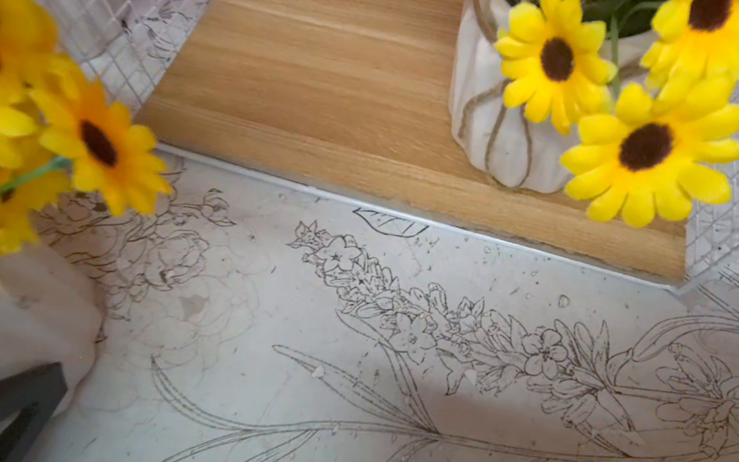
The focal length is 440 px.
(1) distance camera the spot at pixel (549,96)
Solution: 13.7 cm
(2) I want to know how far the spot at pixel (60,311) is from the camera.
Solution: 18.2 cm
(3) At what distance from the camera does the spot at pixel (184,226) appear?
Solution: 23.8 cm
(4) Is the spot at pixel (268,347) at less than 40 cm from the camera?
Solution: yes
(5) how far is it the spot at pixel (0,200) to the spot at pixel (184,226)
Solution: 12.2 cm
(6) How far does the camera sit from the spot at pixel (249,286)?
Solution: 22.0 cm
